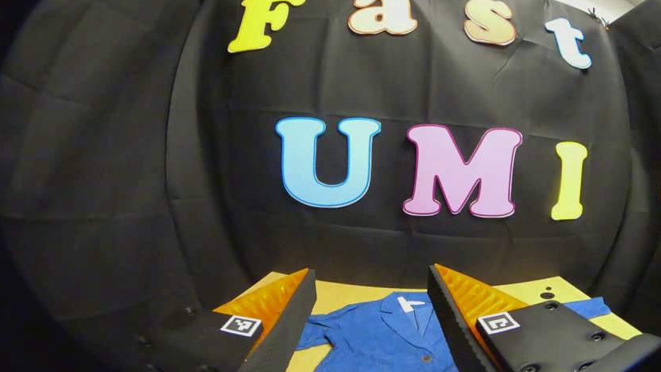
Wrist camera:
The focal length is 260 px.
<question>How far away from the viewer does the point at column 179, row 150 sit in millimetres? Format: JSON</question>
<answer>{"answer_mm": 870}</answer>
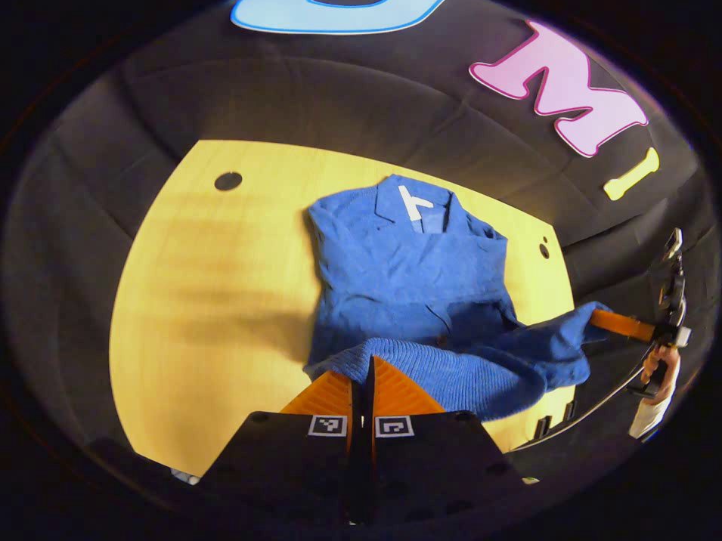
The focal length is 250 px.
<question>How far away from the viewer does the point at column 320, row 422 sit in millimetres? Format: JSON</question>
<answer>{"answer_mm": 70}</answer>
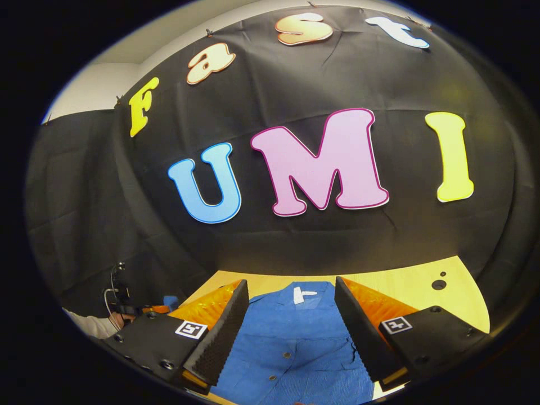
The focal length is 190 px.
<question>How far away from the viewer does the point at column 201, row 97 sit in millimetres? Format: JSON</question>
<answer>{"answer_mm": 526}</answer>
